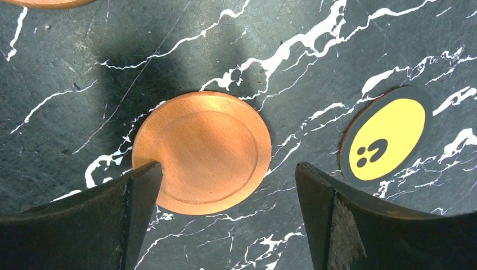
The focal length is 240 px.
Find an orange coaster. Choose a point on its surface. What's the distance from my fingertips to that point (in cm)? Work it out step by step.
Where the fingertips would meet: at (226, 166), depth ≈ 14.9 cm
Orange coaster: at (202, 134), depth ≈ 14.8 cm
Forward = object depth - fingertip depth = 14.8 - 14.9 = -0.1 cm
Right of the fingertips ≈ -1.4 cm
Down from the fingertips ≈ -1.9 cm
Distance = √(forward² + right² + down²) = √((-0.1)² + (-1.4)² + (-1.9)²) = 2.4 cm
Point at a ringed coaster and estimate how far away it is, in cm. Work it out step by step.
Pixel: (386, 131)
Edges: (347, 179), (424, 91)
Apparent size = √((424 - 347)² + (179 - 91)²) = 117 px
True size ≈ 9.0 cm
Distance from the camera = focal length × true size / apparent size = 240 × 9.0 / 117 = 18.5 cm
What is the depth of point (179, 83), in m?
0.140
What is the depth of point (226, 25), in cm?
13.2
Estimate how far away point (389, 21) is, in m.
0.155
